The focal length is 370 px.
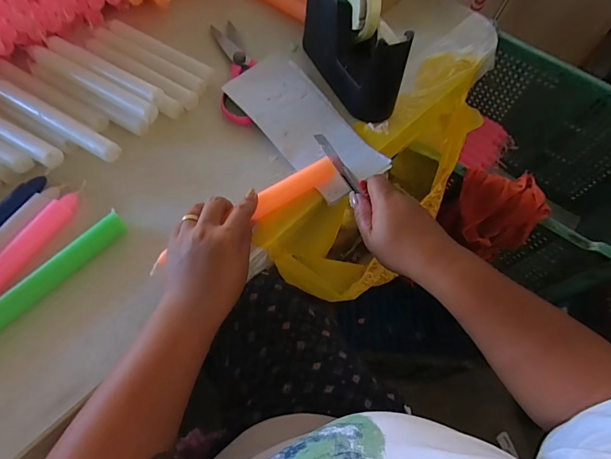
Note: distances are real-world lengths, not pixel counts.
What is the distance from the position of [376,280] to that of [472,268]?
19.3 cm

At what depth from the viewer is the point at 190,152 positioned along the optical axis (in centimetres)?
44.6

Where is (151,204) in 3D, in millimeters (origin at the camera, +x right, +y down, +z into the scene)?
(-175, -28, 409)

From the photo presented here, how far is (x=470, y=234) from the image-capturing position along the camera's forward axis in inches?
24.22

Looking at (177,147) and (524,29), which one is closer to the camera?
(177,147)

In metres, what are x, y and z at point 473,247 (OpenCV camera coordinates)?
(0.282, 0.032, 0.634)

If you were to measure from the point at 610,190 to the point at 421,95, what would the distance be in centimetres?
62.5

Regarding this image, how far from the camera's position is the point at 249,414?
1.388ft

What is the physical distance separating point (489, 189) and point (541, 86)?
0.36 metres

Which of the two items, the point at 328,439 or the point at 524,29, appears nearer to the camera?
the point at 328,439

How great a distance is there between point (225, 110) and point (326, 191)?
0.569ft

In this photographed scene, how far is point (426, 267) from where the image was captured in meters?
0.34

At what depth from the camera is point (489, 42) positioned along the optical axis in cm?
56.7

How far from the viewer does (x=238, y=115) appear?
1.521 feet

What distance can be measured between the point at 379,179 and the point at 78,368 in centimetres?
33.7

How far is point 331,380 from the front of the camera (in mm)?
443

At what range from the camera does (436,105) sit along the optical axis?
0.52 metres

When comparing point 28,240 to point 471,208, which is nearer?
point 28,240

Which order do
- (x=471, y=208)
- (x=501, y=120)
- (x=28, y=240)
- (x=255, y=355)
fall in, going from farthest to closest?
(x=501, y=120) > (x=471, y=208) > (x=255, y=355) > (x=28, y=240)

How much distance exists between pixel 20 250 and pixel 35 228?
2.6 cm

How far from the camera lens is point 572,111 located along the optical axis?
31.37 inches

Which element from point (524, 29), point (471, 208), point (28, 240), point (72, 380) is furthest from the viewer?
point (524, 29)

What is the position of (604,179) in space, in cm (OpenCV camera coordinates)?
(66.5, -10.9, 85.8)
